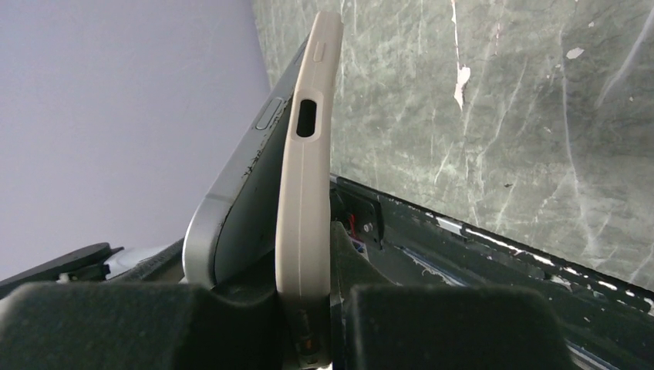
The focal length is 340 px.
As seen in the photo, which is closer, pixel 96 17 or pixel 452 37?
pixel 452 37

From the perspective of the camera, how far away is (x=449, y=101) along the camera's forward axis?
0.28 metres

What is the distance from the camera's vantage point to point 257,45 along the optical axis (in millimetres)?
682

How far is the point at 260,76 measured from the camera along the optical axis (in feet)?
2.30

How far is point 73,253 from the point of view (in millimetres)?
455

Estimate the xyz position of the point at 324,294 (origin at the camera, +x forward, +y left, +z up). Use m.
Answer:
(0.079, 0.002, -0.026)

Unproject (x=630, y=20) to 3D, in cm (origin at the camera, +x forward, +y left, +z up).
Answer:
(16.0, -14.4, 7.9)

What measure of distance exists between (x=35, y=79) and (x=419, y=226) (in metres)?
0.66

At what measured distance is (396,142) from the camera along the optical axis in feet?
1.18

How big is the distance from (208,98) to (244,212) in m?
0.64

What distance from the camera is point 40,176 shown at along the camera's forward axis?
0.59 m

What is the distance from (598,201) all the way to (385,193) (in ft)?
0.77

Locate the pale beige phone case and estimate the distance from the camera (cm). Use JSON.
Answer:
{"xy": [305, 193], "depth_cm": 8.6}

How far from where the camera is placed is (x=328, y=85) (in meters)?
0.11

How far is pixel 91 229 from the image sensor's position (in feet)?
2.11

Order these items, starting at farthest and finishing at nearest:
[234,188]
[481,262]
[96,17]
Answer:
[96,17], [481,262], [234,188]

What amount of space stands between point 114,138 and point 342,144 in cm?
44.4

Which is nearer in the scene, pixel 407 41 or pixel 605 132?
pixel 605 132
